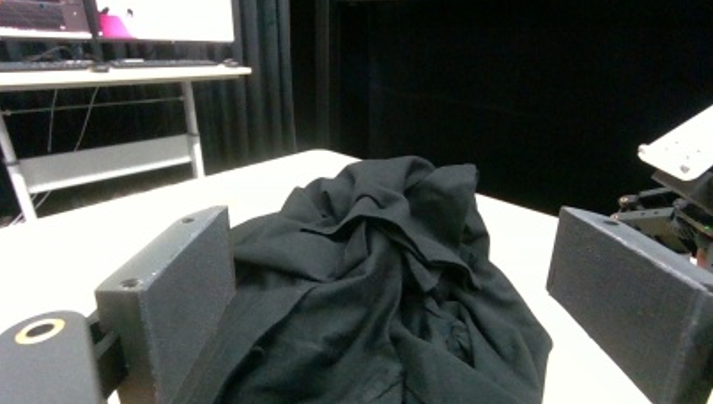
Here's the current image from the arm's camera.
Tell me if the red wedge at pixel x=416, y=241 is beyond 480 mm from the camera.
I can't find the red wedge in this picture.
As seen in the photo, which lies farther from the camera: the spot at pixel x=577, y=186 or the spot at pixel x=6, y=146?
Probably the spot at pixel x=6, y=146.
Estimate how far from the lens the spot at pixel x=542, y=137 is.
1199 mm.
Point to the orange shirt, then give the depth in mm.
The camera can't see the orange shirt from here.
Judge whether the cloth at pixel x=381, y=287 lies more than 290 mm away from the camera.
Nope.
